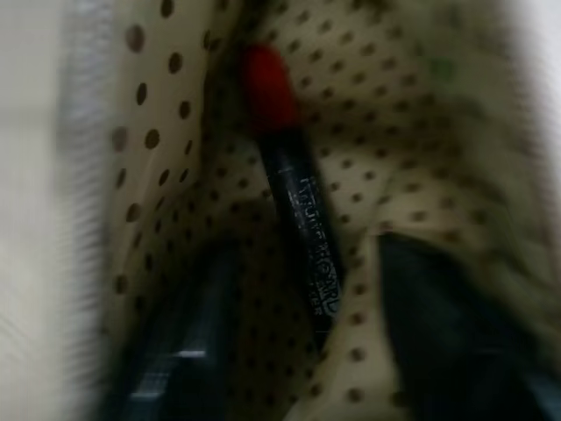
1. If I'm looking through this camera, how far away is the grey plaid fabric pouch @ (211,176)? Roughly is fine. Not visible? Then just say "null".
null
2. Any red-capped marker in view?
Yes.
